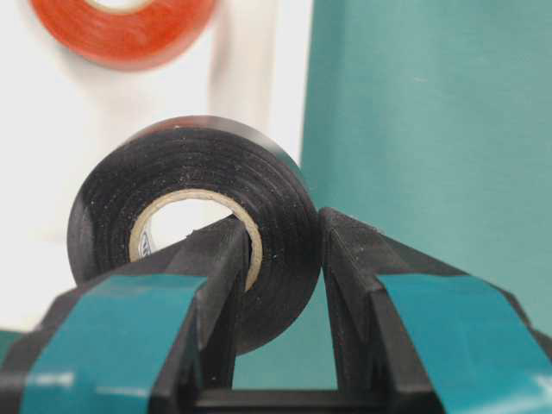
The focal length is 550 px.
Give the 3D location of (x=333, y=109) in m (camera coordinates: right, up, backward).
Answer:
(0.027, 0.038, -0.223)

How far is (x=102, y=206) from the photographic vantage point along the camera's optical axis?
0.134 metres

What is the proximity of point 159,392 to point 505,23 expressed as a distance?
0.211 metres

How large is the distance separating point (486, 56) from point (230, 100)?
0.342ft

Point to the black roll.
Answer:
(194, 220)

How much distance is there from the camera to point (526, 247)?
8.71 inches

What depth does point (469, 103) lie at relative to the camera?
0.725ft

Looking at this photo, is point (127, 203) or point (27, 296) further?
point (27, 296)

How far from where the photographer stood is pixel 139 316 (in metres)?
0.078

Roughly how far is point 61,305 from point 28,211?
16.7cm

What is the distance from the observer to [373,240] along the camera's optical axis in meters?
0.127

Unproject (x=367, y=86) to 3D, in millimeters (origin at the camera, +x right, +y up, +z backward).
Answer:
(41, 47, -222)

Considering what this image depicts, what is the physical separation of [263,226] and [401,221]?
102mm

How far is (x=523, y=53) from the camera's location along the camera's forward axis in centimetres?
21.9

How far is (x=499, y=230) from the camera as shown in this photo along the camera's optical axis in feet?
0.728

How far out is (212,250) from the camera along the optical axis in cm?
12.0

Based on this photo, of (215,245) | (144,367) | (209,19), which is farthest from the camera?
(209,19)

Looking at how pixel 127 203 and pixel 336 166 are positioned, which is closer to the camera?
pixel 127 203
